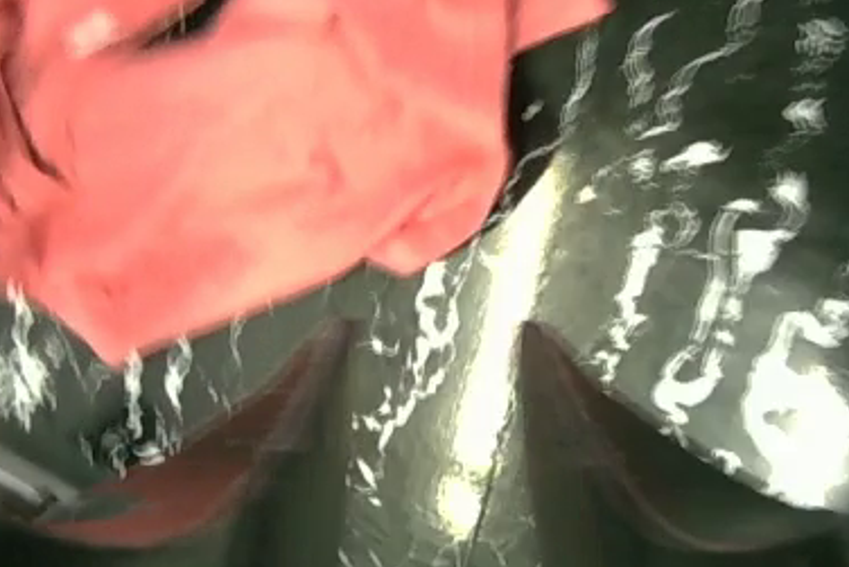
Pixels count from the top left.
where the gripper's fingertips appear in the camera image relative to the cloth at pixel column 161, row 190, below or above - below
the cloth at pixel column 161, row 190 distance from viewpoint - 49.8 cm
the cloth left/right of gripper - left
